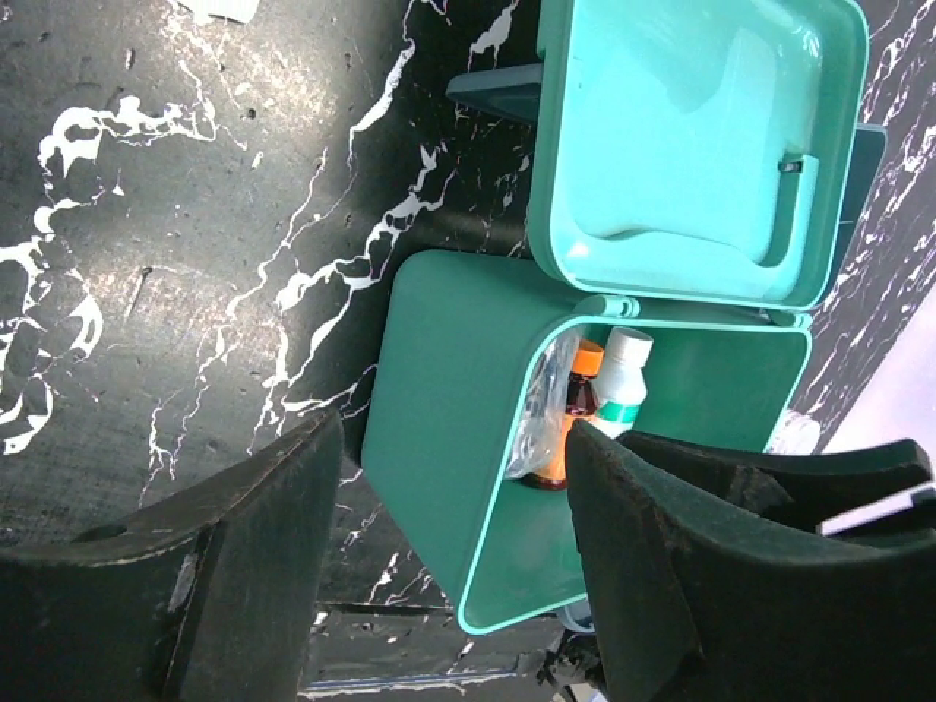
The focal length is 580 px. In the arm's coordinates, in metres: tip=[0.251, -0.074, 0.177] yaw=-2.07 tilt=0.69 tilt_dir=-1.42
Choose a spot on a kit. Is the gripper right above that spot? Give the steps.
Kit: pixel (455, 424)
Going straight down, the gripper lands at: (269, 265)
Offset right in the picture: about 0.046 m
Offset up in the picture: about -0.056 m
Picture right, in the arm's axes = (cos(yaw), sin(yaw)) = (cos(-2.07), sin(-2.07)) = (-0.479, -0.878)
Picture up, in the arm's axes = (-sin(yaw), cos(yaw)) = (0.878, -0.479)
Move = offset right * picture right + offset up * picture up = 0.046 * (-0.479, -0.878) + (-0.056) * (0.878, -0.479) = (-0.071, -0.014) m
New position = tip + move = (0.251, -0.074) + (-0.071, -0.014) = (0.180, -0.088) m
Distance to move = sqrt((-0.071)^2 + (-0.014)^2) = 0.072 m
Lined up (within 0.02 m)? 0.072 >= 0.02, so no
